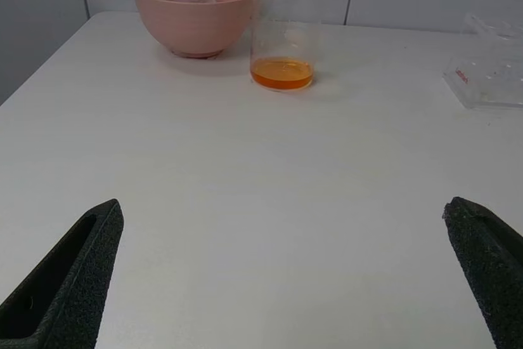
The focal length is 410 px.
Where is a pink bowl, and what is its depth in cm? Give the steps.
Position in the image: (196, 28)
Edges: (147, 28), (245, 28)
Size in pixels = 245 − 147 = 98 px
Physical size ≈ 11.5 cm
Depth = focal length × physical size ÷ size in pixels = 410 × 11.5 ÷ 98 = 48.1 cm
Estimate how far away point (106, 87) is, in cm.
44.9
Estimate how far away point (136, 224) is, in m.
0.30
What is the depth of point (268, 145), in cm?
37.9
